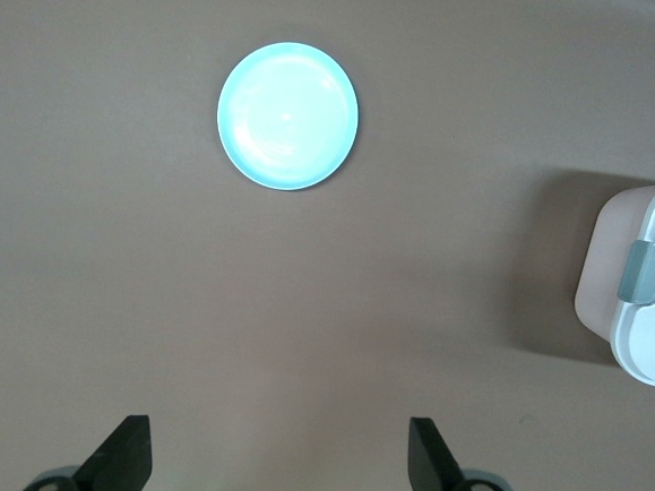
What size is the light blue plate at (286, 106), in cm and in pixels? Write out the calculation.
Real span ≈ 18.5 cm
Edges: (287, 43), (287, 189)
Span in pixels = 189 − 43 = 146 px
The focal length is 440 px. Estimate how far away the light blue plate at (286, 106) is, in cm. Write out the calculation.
Depth = focal length × real span ÷ span in pixels = 440 × 18.5 ÷ 146 = 55.8 cm
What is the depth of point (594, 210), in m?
0.583
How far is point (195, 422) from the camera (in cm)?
68.1
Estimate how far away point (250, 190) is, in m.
0.610
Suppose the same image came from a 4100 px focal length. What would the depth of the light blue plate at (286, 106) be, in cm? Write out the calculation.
Depth = focal length × real span ÷ span in pixels = 4100 × 18.5 ÷ 146 = 519.5 cm
